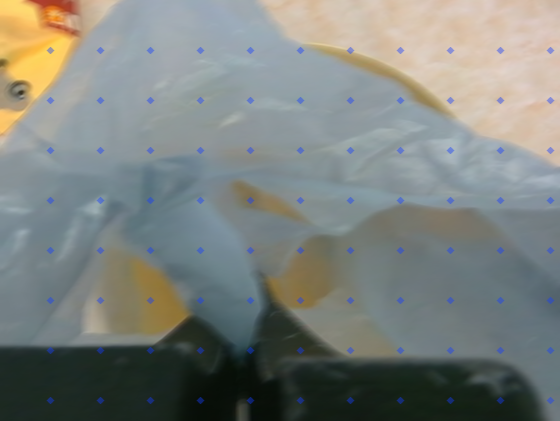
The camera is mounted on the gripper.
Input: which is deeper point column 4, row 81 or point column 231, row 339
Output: Point column 4, row 81
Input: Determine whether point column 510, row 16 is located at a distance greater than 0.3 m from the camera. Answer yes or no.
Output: Yes
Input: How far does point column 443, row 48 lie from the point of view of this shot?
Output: About 0.570 m
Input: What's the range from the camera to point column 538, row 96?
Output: About 0.588 m
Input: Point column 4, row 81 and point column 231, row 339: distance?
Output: About 0.493 m
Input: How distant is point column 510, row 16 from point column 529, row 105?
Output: About 0.129 m
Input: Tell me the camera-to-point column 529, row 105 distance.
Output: About 0.583 m
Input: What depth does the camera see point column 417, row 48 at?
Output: About 0.562 m
